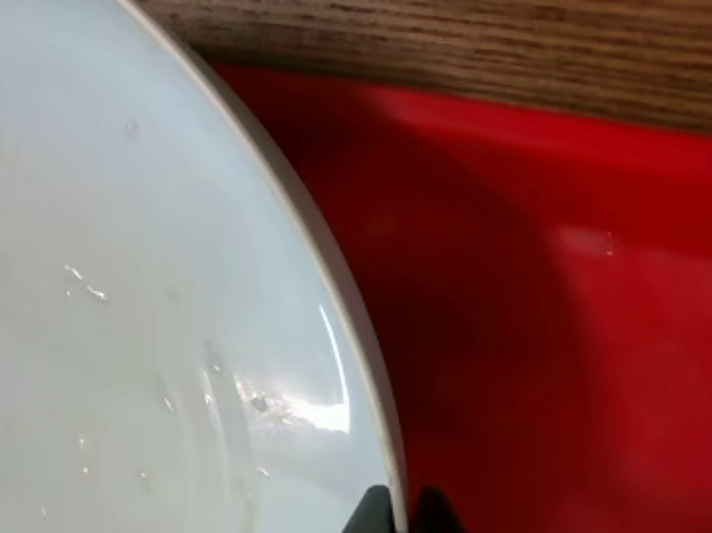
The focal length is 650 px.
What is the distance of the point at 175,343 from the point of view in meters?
0.113

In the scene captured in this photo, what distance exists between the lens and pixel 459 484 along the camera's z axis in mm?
111

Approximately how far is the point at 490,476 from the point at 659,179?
0.057 m

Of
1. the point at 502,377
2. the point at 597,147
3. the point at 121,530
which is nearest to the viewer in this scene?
the point at 597,147

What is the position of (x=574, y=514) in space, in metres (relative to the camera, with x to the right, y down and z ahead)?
(0.036, 0.041, 0.103)

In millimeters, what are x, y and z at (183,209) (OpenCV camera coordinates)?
(-27, -9, 105)

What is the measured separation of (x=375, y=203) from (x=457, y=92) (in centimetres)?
2.3

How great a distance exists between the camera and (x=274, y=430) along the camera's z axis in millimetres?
107

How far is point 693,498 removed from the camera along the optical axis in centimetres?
9.6

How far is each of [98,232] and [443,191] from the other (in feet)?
0.197

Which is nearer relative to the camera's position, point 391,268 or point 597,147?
point 597,147

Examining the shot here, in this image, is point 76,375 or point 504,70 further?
point 76,375

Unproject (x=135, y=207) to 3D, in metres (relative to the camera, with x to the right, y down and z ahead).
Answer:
(-0.036, -0.010, 0.110)

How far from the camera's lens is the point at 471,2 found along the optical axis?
10.4 cm

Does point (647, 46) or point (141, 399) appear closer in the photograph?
point (647, 46)

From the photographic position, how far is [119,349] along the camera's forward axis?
119mm

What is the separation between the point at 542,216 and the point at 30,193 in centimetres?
9.0

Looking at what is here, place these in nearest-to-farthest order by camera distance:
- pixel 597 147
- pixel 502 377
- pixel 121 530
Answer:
pixel 597 147
pixel 502 377
pixel 121 530

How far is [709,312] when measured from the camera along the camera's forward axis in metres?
0.092

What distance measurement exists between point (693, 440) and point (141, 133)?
9.9 cm

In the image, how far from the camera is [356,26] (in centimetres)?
11.1

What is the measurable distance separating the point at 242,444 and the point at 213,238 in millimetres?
36

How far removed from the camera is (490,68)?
0.103m
